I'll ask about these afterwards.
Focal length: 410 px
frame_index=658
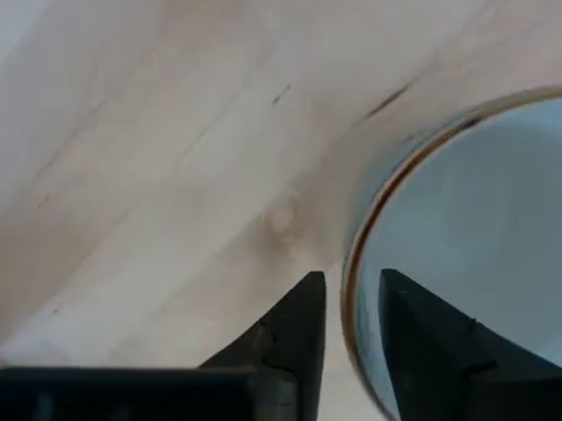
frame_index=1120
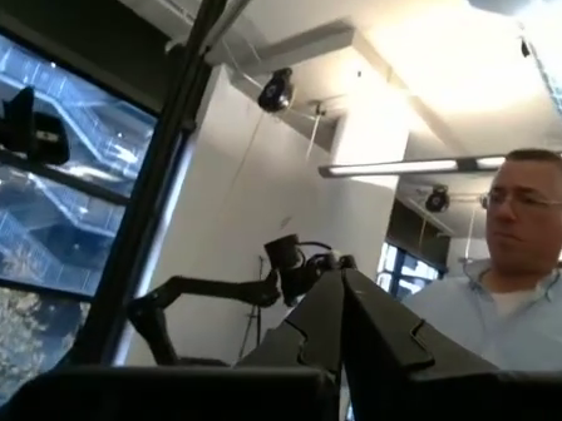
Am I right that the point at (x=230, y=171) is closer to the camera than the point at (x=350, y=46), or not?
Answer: nope
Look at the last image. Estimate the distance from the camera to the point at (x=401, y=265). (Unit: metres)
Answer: 5.109
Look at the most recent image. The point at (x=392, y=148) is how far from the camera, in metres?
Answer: 3.765
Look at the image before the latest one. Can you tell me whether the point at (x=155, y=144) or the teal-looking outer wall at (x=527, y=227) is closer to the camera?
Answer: teal-looking outer wall at (x=527, y=227)
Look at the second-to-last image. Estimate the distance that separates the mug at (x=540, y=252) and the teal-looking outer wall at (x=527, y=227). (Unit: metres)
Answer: 0.012
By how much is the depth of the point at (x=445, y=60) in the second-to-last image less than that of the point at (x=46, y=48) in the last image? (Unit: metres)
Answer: 2.535
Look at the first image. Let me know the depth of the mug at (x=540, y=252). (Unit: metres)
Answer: 0.170
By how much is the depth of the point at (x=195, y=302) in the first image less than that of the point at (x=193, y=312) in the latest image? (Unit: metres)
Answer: 3.240
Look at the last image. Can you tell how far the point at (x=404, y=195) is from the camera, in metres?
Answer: 5.235
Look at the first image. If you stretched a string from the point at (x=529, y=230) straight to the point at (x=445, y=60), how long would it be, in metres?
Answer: 0.088
